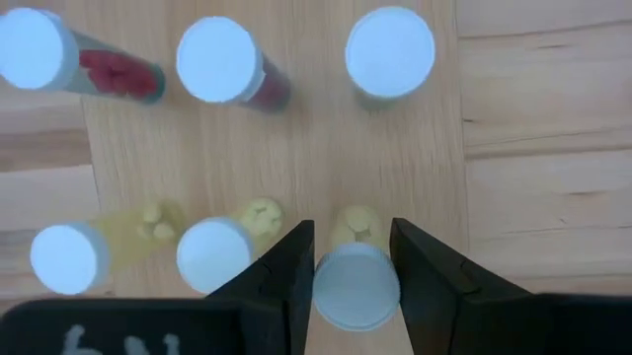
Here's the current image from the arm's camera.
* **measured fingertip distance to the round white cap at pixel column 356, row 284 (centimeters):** 2.4
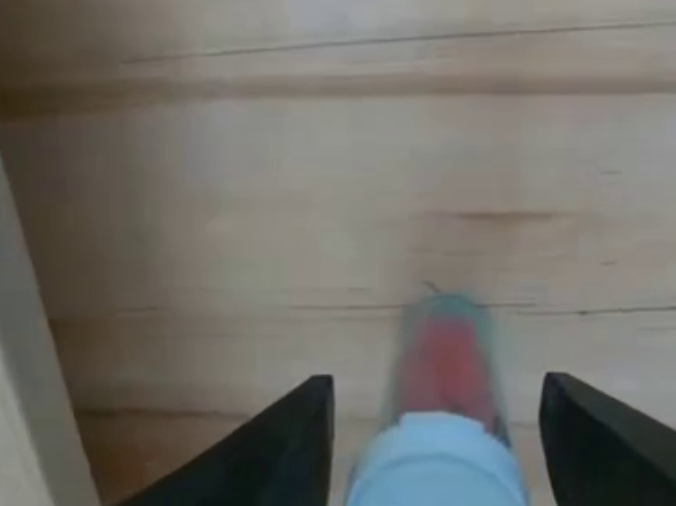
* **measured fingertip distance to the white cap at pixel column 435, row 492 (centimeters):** 2.4
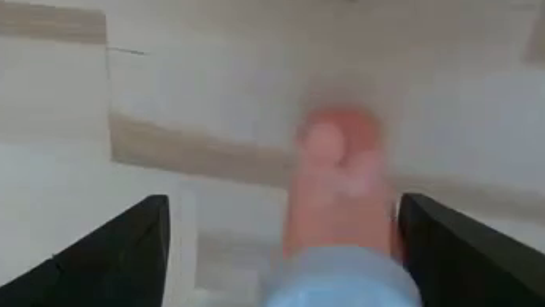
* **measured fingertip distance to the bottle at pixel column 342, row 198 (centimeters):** 1.3
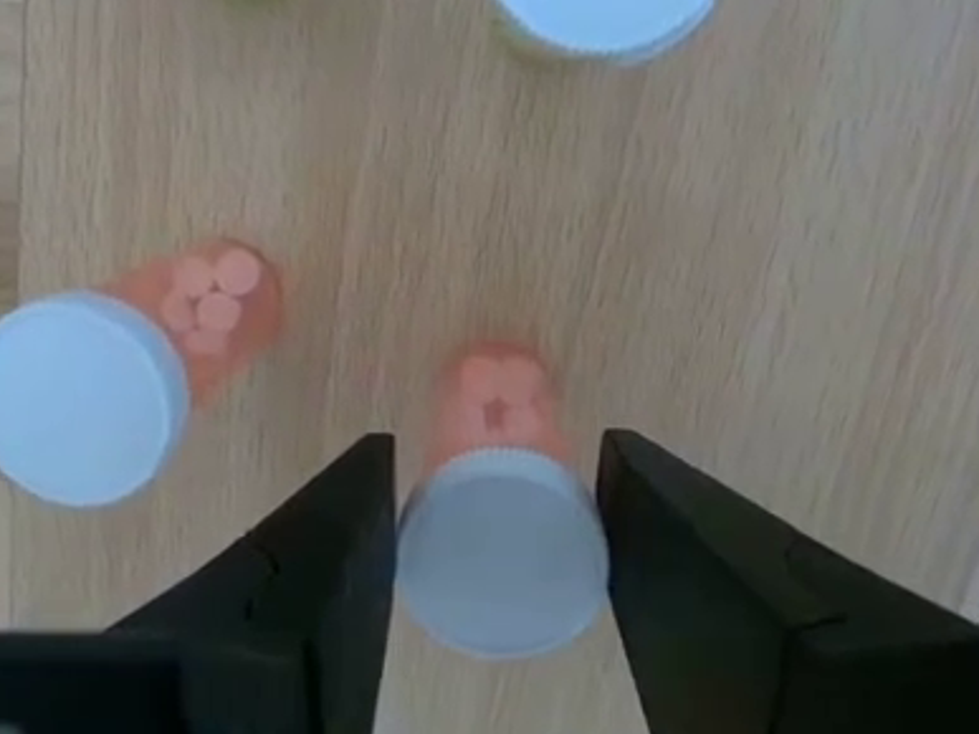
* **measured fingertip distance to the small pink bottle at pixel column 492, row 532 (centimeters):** 1.3
